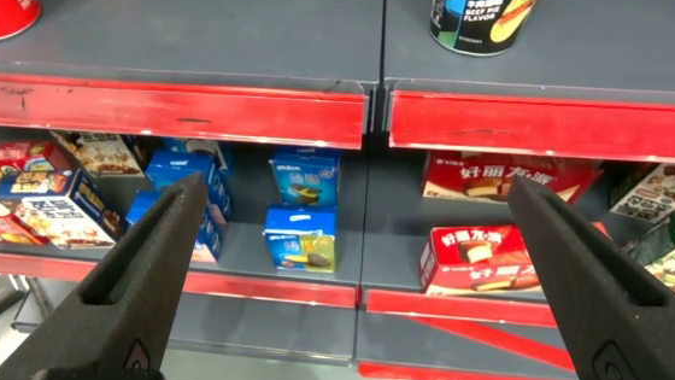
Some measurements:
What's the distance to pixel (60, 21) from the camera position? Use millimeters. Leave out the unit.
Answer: 330
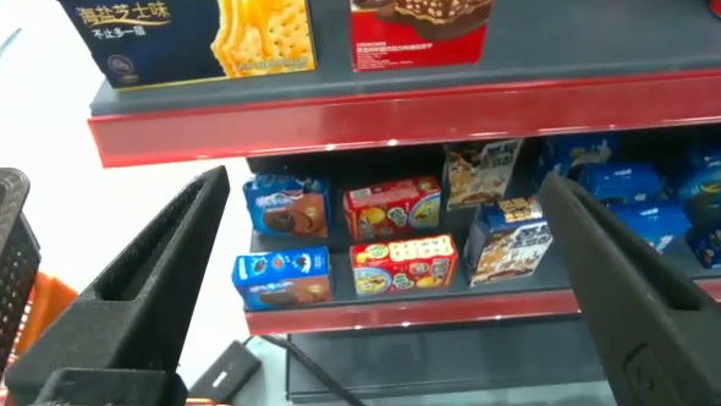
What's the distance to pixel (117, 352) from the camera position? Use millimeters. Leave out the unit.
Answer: 68
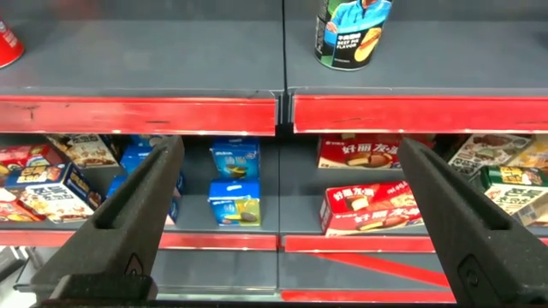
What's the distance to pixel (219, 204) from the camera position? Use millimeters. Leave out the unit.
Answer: 569
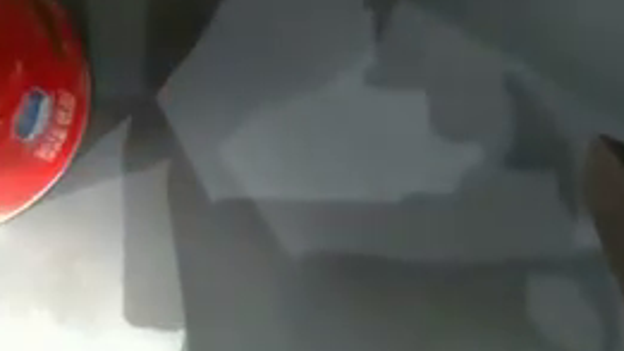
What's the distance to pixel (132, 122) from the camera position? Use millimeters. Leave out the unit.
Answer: 220
